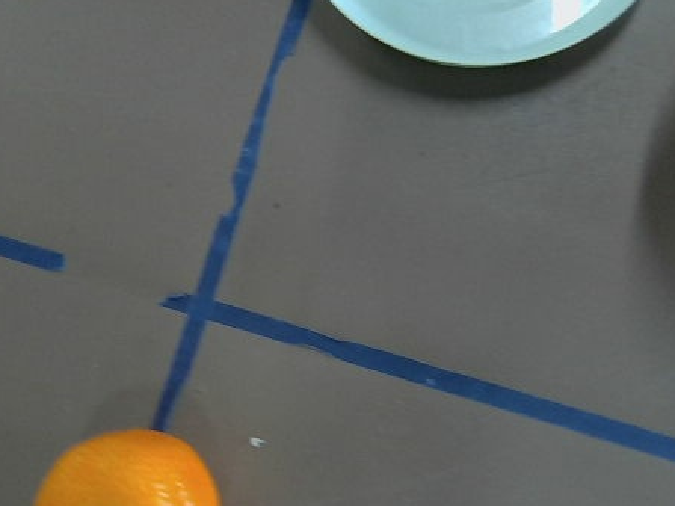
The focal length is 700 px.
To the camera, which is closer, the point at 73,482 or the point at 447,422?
the point at 73,482

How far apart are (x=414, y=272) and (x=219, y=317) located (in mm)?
95

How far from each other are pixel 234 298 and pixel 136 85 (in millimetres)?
122

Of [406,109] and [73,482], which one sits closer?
[73,482]

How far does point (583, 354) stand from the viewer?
31.3cm

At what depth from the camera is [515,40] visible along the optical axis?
33.6cm

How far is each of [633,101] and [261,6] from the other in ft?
0.62

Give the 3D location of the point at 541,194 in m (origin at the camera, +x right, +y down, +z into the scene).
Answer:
(0.096, -0.028, 0.329)

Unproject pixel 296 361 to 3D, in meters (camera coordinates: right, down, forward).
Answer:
(-0.019, 0.051, 0.325)

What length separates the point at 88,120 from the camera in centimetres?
35.9

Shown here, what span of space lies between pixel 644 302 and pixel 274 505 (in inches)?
7.55

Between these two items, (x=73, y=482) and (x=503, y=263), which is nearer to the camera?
(x=73, y=482)

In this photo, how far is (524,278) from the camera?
0.32 metres

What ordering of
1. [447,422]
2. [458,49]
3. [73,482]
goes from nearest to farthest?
[73,482] < [447,422] < [458,49]

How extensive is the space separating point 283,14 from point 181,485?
0.23 m

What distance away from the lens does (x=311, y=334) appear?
0.33 m

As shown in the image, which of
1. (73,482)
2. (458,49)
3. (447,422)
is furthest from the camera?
(458,49)

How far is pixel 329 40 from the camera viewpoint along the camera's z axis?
0.35 m

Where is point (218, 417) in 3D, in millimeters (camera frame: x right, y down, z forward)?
(-56, 77, 324)

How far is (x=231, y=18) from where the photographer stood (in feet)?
1.19

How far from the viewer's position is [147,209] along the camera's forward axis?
13.64 inches

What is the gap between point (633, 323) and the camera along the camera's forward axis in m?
0.31

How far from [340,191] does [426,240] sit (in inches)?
1.89
